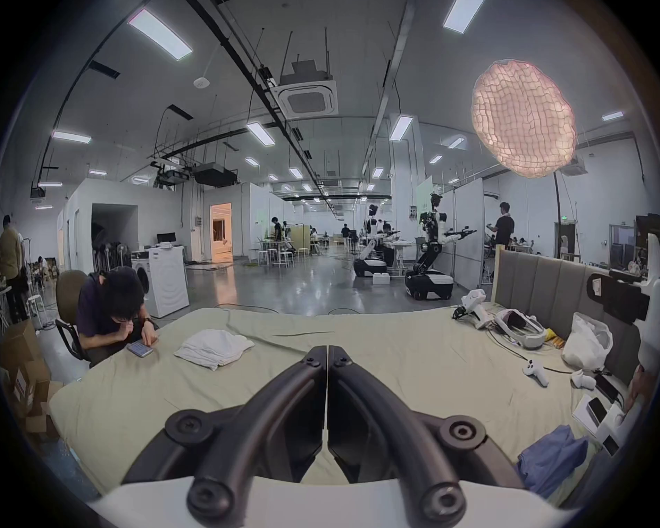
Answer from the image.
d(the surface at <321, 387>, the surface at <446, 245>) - 4.21 meters
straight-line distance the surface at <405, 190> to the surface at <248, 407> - 6.47 meters
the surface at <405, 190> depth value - 5.59 meters
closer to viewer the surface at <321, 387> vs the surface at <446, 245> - the surface at <321, 387>
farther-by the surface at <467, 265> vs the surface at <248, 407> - 2.70 meters
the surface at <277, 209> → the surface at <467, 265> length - 6.51 meters
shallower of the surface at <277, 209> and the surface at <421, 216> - the surface at <421, 216>
